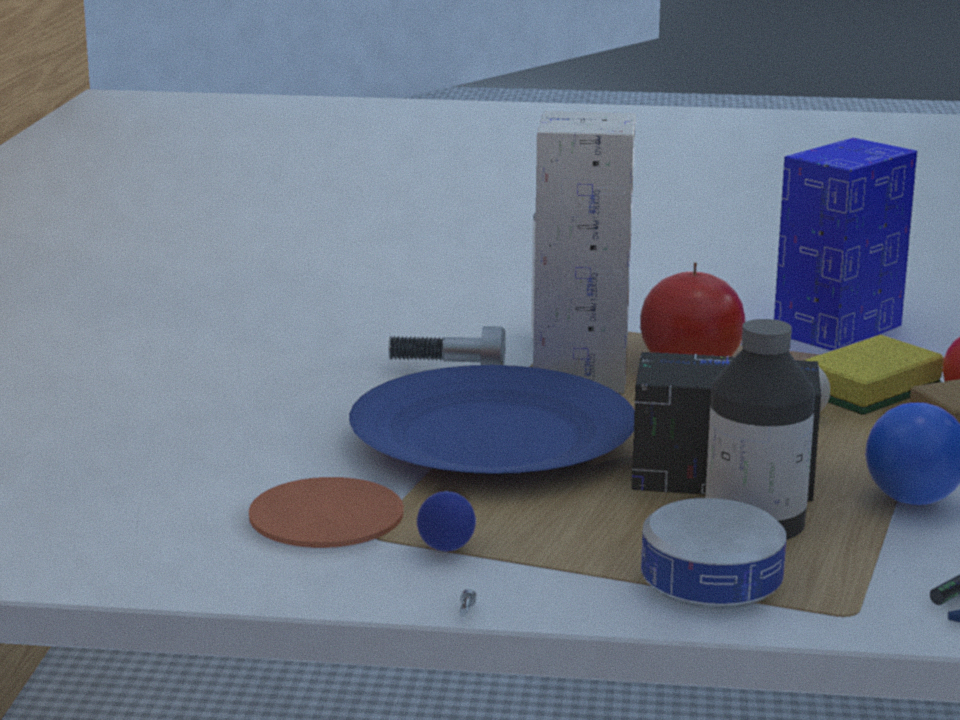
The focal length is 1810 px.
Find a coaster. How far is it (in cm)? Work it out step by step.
Pixel: (326, 512)
Edges: (249, 512), (403, 512)
Apparent span = 403 - 249 = 154 px
Actual span: about 9.9 cm
Depth = focal length * actual span / apparent span = 1810 * 9.9 / 154 = 116.4 cm
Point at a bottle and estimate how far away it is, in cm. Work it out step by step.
Pixel: (762, 427)
Edges: (755, 506), (768, 319)
Apparent span = sqrt((768 - 755)^2 + (506 - 319)^2) = 187 px
Actual span: about 11.6 cm
Depth = focal length * actual span / apparent span = 1810 * 11.6 / 187 = 112.3 cm
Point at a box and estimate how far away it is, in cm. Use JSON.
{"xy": [844, 241], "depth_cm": 143.3}
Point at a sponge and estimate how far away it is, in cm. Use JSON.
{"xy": [877, 372], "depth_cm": 134.3}
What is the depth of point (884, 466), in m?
1.16
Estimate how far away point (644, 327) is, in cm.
140.3
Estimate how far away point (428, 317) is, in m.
1.54
